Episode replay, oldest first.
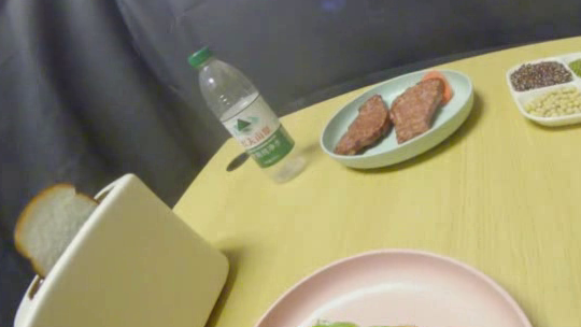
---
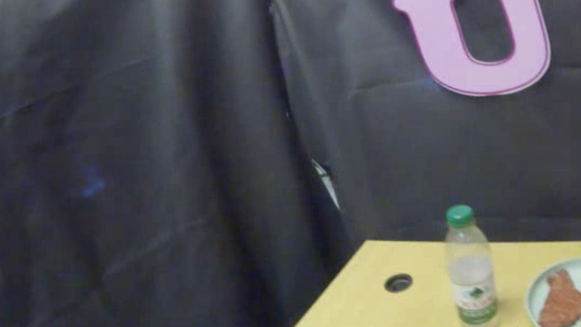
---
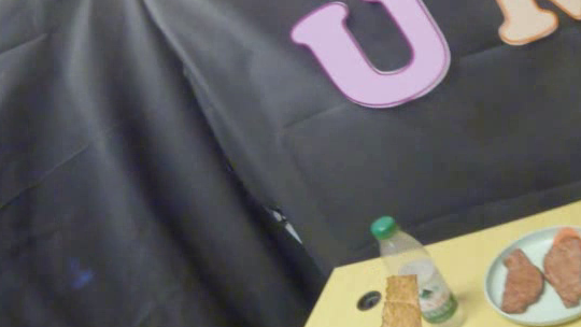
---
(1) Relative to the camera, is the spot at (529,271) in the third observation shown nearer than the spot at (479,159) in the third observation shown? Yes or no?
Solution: yes
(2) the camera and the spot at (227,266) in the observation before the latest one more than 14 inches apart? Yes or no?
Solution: yes
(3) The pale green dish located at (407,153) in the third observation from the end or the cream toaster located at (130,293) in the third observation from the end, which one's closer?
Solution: The cream toaster is closer to the camera.
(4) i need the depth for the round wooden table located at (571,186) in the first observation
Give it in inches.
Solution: The camera is 8.5 inches from the round wooden table located at (571,186) in the first observation.
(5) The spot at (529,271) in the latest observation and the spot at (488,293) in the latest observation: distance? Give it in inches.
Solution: Around 2.9 inches.
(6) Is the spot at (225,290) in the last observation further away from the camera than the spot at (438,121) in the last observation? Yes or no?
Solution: yes
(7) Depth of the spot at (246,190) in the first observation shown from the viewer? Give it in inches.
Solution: 22.1 inches, roughly.
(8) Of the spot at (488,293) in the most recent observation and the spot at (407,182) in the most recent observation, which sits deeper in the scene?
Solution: The spot at (407,182) in the most recent observation, by depth.
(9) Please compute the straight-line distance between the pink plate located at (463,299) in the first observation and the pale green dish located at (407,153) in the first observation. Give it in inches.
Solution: They're about 8.0 inches apart.
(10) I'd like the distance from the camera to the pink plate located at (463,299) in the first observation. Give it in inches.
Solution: Roughly 7.4 inches from the viewpoint.
